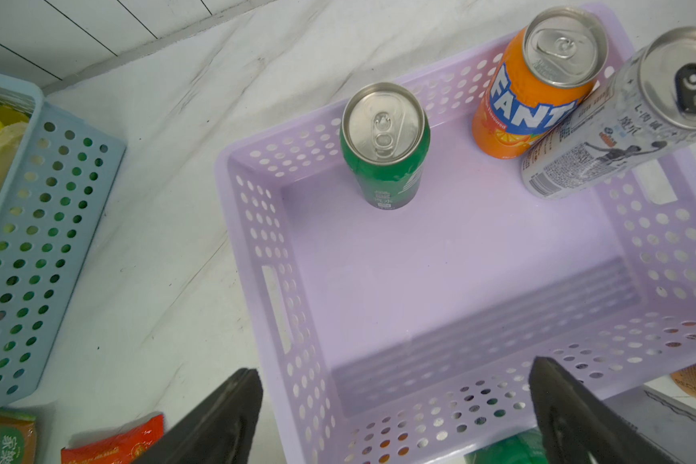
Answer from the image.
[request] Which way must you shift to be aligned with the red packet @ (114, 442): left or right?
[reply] left
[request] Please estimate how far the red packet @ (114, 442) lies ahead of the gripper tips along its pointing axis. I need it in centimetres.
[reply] 7.9
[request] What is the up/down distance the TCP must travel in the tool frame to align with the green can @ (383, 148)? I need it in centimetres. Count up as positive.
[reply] 5.0
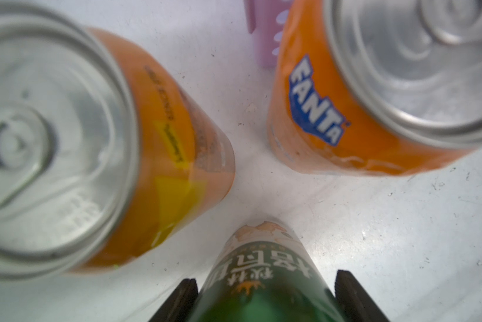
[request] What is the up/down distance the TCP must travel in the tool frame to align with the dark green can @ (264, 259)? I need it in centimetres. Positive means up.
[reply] 2.4
